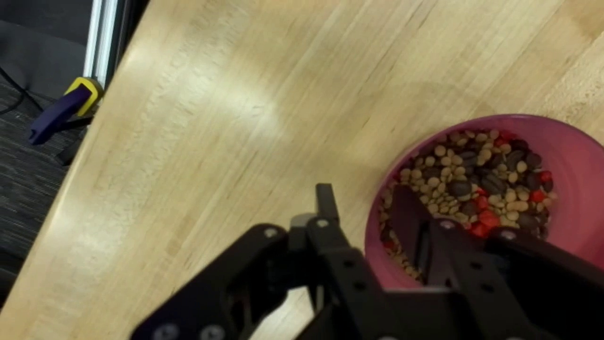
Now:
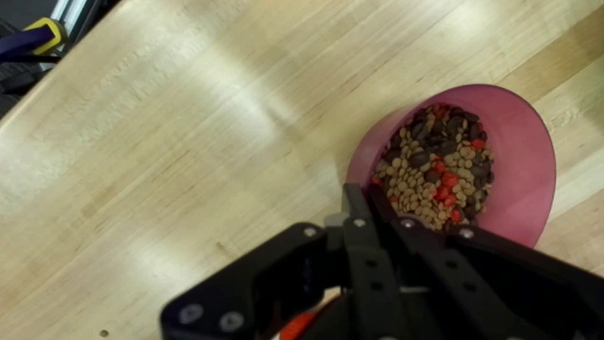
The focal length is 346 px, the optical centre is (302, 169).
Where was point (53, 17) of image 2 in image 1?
[85, 74]
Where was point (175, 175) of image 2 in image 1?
[249, 184]
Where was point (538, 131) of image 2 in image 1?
out of view
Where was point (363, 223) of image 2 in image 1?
on the gripper
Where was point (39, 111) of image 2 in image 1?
[97, 158]
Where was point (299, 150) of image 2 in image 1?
[378, 113]
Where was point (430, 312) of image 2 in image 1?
on the gripper
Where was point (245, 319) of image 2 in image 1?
on the gripper
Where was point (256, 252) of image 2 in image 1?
on the gripper
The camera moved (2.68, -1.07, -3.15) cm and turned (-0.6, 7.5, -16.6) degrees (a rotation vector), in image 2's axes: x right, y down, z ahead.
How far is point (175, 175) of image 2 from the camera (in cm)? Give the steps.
In image 1: (249, 184)
Lens distortion: small
Corrected for the turn = (249, 184) rotated by (0.6, -7.5, 16.6) degrees = (200, 158)
Parallax in x = 200 - 175 = 25 px
Pixels from centre = 200 - 302 = -102 px
Depth = (focal length * move right - pixels from centre * move ahead) / parallax = (346 * 2.68 - (-102) * (-3.15)) / 25 = (927.28 - 321.3) / 25 = 605.98 / 25 = 24.2 cm
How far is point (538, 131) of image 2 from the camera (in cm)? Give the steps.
In image 1: out of view, so can't triangulate
Depth ~ 19.2 cm
